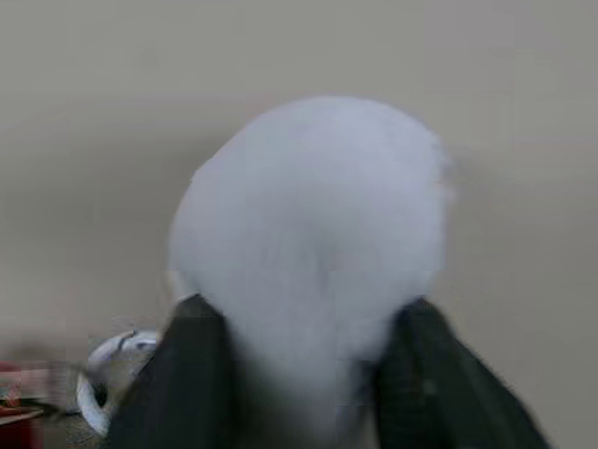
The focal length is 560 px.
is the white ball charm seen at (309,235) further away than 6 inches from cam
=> no
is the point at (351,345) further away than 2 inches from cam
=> yes
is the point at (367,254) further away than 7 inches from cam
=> no
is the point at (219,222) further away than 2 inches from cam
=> yes
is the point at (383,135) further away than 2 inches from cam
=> yes
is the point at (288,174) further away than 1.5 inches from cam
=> yes
